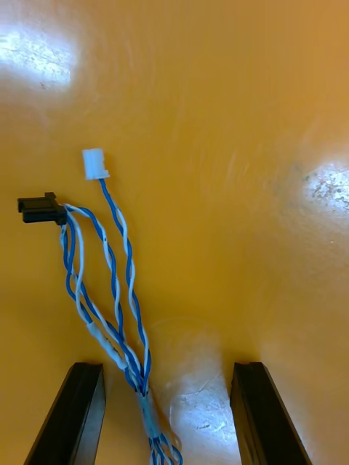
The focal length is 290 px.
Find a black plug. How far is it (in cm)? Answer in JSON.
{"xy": [39, 208], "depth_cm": 7.7}
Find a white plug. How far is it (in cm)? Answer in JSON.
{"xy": [94, 163], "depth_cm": 8.0}
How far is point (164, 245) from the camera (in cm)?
9.1
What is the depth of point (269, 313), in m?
0.097
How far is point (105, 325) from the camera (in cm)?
9.6
